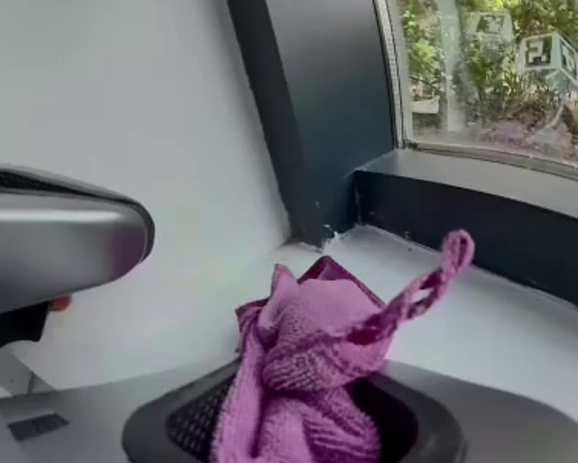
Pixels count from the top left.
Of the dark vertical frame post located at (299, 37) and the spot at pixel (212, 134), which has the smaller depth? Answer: The dark vertical frame post located at (299, 37).
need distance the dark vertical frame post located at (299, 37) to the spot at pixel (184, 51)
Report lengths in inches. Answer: Around 2.9 inches.
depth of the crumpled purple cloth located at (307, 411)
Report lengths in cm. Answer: Around 5.7 centimeters.
